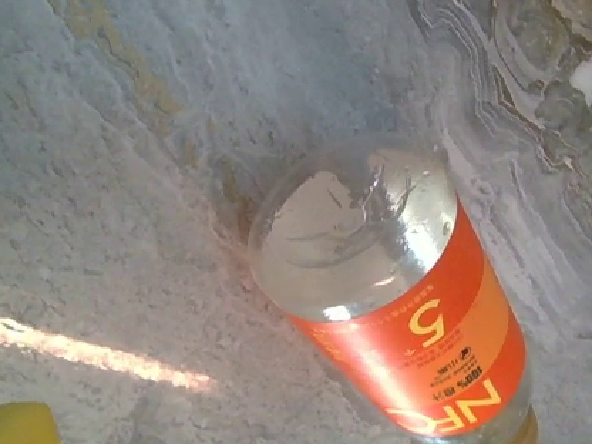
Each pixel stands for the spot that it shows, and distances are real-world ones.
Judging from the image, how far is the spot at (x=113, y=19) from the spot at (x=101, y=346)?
3.6 in
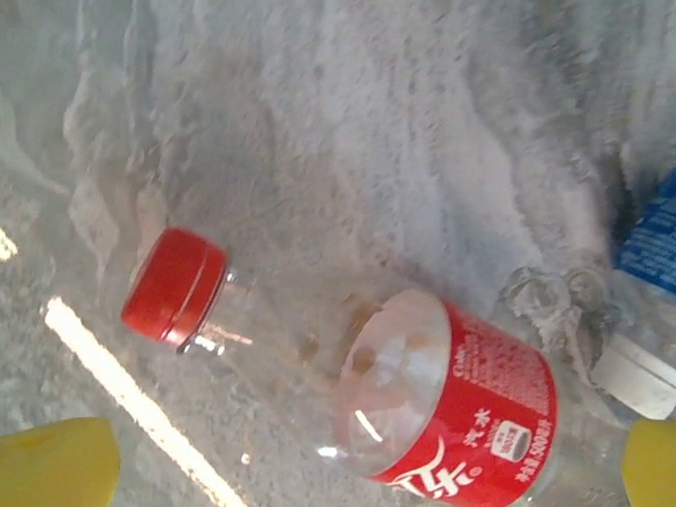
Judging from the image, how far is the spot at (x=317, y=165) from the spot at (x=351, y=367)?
2.7 in
